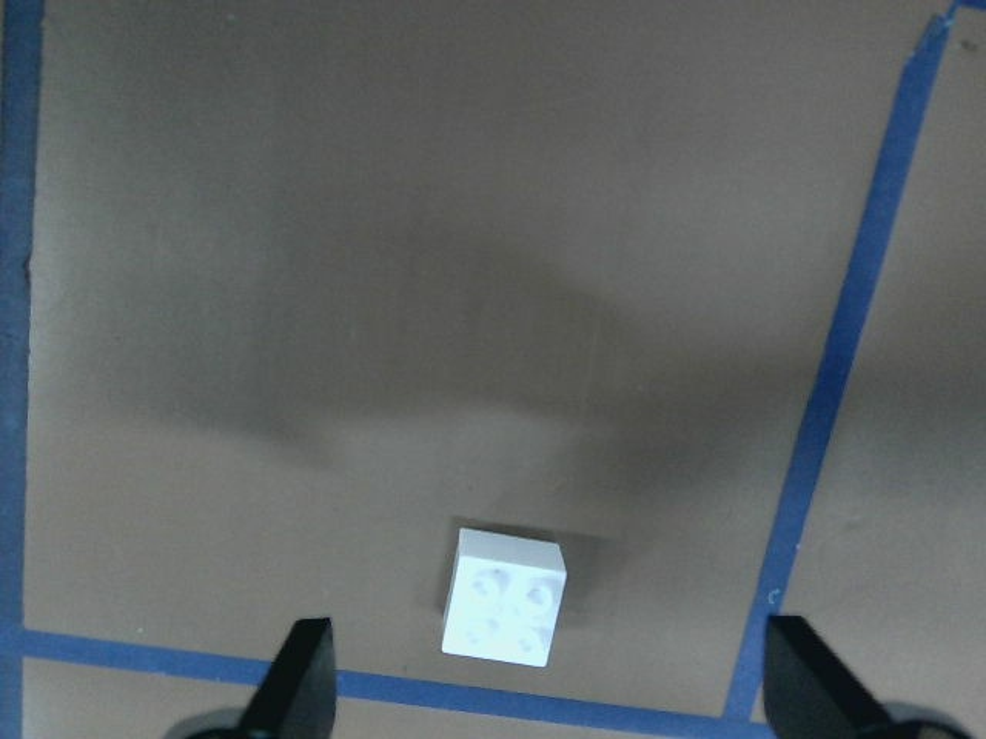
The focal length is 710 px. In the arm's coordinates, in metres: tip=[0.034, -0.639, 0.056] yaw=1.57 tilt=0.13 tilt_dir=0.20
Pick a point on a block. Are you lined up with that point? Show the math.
Block: pixel (509, 578)
Going straight down, the gripper lands at: (531, 509)
Error right in the picture ≈ -0.008 m
Error up in the picture ≈ -0.013 m
Picture right, in the arm's axes = (cos(yaw), sin(yaw)) = (cos(1.57), sin(1.57)) = (0.001, 1.000)
Picture up, in the arm's axes = (-sin(yaw), cos(yaw)) = (-1.000, 0.001)
Move = error right * picture right + error up * picture up = -0.008 * (0.001, 1.000) + (-0.013) * (-1.000, 0.001) = (0.013, -0.008) m
Goal = tip + move = (0.034, -0.639) + (0.013, -0.008) = (0.047, -0.647) m
Length of the move = sqrt(0.013^2 + (-0.008)^2) = 0.015 m
Lined up (within 0.02 m)? 0.015 < 0.02, so yes
